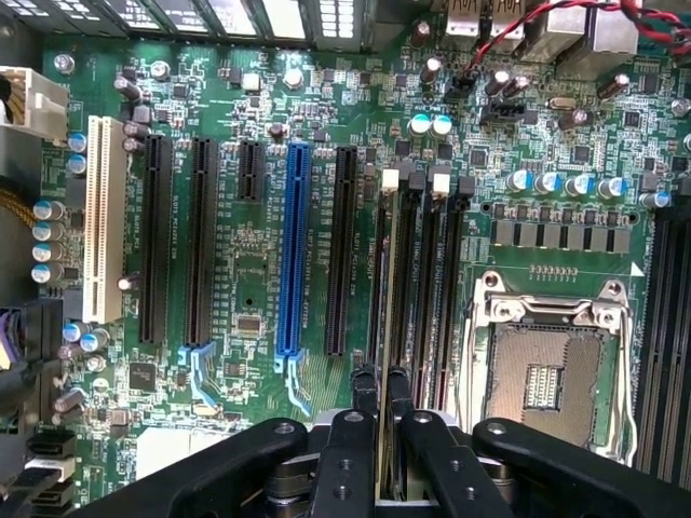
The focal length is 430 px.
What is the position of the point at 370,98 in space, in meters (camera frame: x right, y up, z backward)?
(0.011, 0.072, -0.185)

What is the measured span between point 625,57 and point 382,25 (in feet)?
0.31

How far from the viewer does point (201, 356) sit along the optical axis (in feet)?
0.59

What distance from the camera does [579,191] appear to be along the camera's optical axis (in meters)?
0.18

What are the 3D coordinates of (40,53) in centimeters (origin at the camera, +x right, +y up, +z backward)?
(-13.2, 9.1, -18.2)

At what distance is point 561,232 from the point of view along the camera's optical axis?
0.18 m

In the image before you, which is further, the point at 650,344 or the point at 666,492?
the point at 650,344

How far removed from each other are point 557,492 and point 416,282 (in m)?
0.11

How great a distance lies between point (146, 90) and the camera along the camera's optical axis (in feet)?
0.60

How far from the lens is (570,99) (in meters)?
0.18

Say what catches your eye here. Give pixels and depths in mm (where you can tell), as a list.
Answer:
- ram (387, 325)
- empty silver processor socket (551, 377): 190 mm

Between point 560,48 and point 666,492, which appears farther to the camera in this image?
point 560,48

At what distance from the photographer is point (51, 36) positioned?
0.598ft

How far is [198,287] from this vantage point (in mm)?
183

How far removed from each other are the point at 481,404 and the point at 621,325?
72 millimetres

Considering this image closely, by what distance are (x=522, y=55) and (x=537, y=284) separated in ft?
0.32

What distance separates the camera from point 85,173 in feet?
0.59
